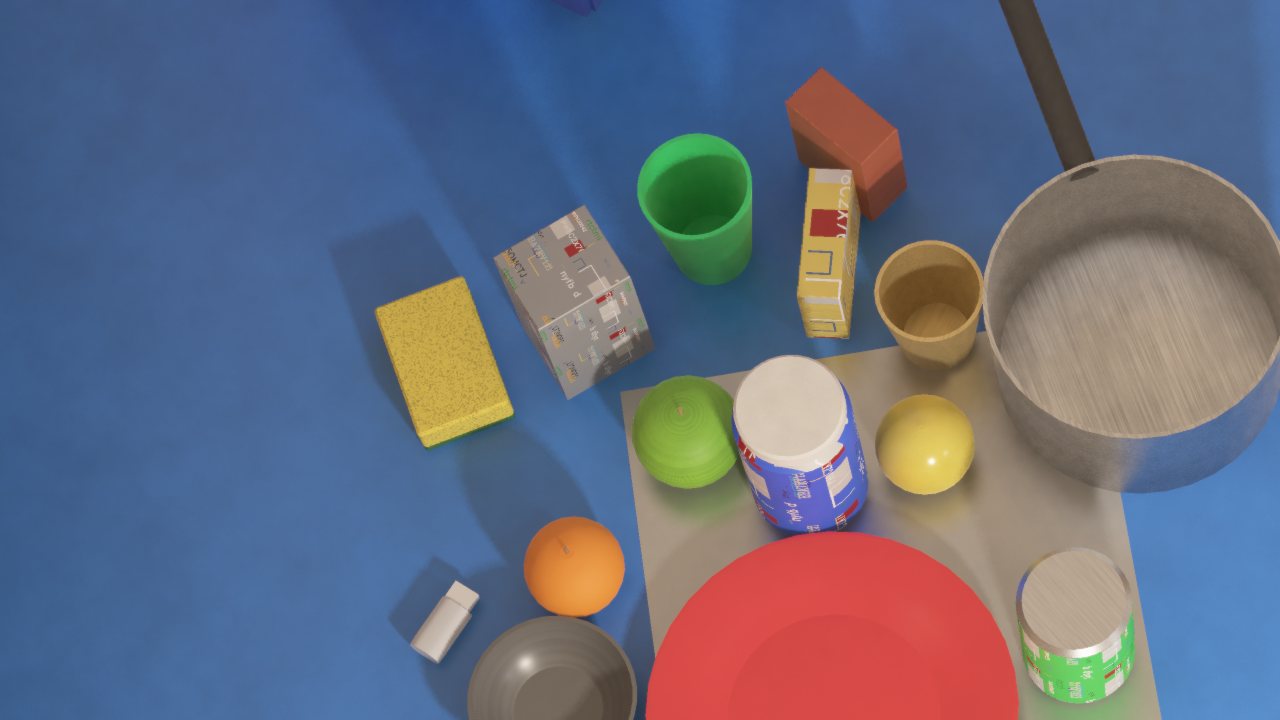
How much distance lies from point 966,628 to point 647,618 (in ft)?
0.710

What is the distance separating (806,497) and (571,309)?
0.199 meters

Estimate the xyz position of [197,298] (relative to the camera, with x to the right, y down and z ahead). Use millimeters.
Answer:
(-313, -43, 2807)

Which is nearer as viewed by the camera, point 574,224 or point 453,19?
point 574,224

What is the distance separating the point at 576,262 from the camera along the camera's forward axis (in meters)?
2.634

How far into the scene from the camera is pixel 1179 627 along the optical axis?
2624mm

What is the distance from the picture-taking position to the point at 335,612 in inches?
106.56

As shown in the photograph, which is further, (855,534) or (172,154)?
(172,154)

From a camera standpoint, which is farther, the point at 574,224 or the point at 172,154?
the point at 172,154

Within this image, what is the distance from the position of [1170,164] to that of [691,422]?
1.181ft

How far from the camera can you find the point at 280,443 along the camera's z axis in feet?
9.047

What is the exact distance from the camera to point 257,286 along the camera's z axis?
280.4cm

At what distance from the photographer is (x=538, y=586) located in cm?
264.2

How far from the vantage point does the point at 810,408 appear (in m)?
2.550

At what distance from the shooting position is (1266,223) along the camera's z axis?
259.6 cm

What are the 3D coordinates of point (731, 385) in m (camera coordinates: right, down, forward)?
(0.063, 0.018, 2.728)

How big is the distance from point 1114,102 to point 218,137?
2.095 feet
